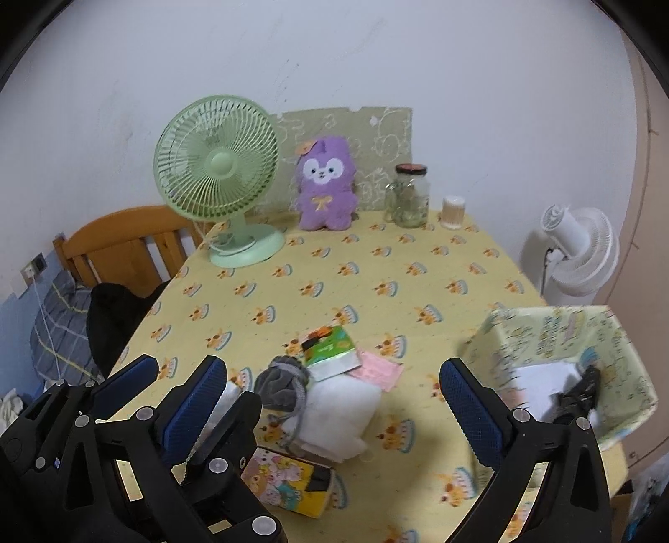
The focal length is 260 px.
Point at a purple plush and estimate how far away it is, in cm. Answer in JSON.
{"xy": [326, 188], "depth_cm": 52.9}
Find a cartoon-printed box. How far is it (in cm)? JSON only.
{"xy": [289, 480], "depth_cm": 16.6}
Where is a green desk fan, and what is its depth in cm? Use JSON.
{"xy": [218, 166], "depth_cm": 32.9}
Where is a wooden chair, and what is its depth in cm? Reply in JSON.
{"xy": [125, 242], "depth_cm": 68.2}
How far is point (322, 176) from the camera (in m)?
0.527
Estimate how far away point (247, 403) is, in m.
0.099
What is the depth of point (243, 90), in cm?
46.6
